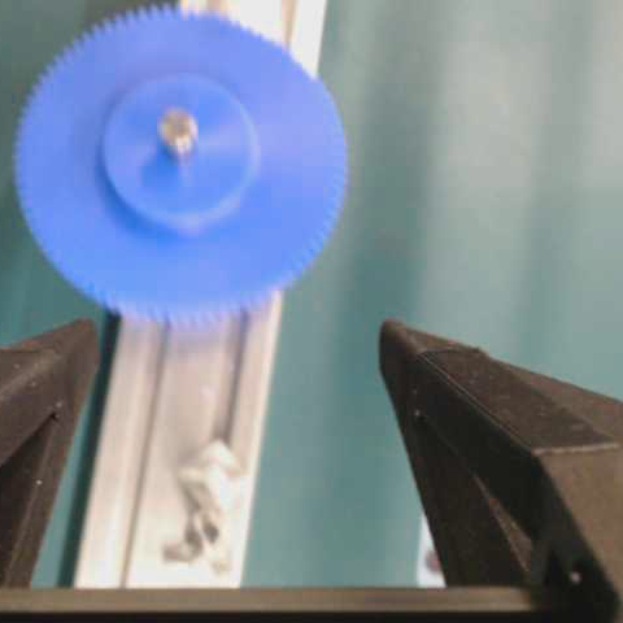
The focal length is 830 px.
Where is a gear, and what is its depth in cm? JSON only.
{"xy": [182, 165], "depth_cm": 28.2}
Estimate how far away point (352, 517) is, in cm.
33.0
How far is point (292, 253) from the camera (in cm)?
29.1
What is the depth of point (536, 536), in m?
0.099
